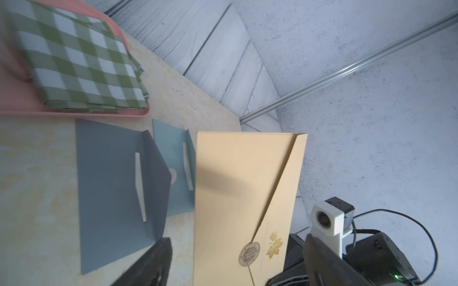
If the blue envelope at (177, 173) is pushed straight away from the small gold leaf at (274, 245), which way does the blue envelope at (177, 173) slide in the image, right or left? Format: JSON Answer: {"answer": "left"}
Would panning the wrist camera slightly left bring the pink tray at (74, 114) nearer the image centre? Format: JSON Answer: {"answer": "yes"}
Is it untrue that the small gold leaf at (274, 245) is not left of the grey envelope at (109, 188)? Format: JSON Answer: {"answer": "no"}
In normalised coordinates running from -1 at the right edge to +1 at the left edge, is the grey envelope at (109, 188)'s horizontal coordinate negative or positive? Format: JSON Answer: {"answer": "positive"}
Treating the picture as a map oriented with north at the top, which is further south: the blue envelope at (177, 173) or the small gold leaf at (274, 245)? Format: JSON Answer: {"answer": "the small gold leaf"}
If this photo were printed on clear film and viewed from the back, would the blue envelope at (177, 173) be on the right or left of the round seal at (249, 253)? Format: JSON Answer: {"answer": "right"}
